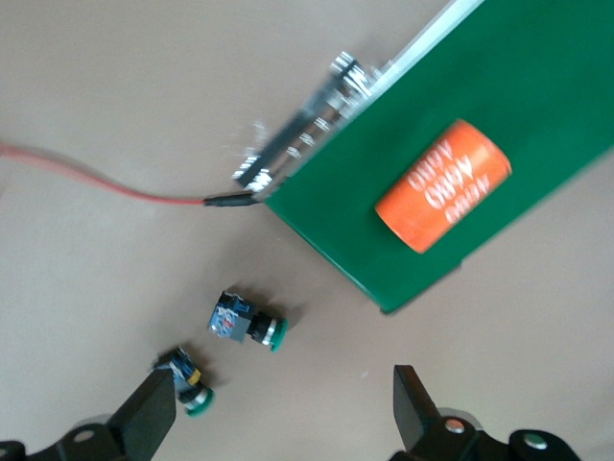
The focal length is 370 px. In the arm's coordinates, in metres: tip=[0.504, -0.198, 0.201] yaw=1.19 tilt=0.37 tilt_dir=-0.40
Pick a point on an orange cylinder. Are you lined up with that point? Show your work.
Orange cylinder: pixel (463, 167)
Going straight down, the gripper lands at: (297, 231)
Gap right in the picture ≈ 0.111 m
Gap up in the picture ≈ 0.059 m
Picture right, in the arm's axes = (cos(yaw), sin(yaw)) = (cos(1.19), sin(1.19)) = (0.372, 0.928)
Picture up, in the arm's axes = (-sin(yaw), cos(yaw)) = (-0.928, 0.372)
Move = gap right * picture right + gap up * picture up = 0.111 * (0.372, 0.928) + 0.059 * (-0.928, 0.372) = (-0.013, 0.125) m
New position = tip + move = (0.504, -0.198) + (-0.013, 0.125) = (0.491, -0.073) m
Length of the move = sqrt((-0.013)^2 + 0.125^2) = 0.126 m
Lined up (within 0.02 m)? 0.126 >= 0.02, so no
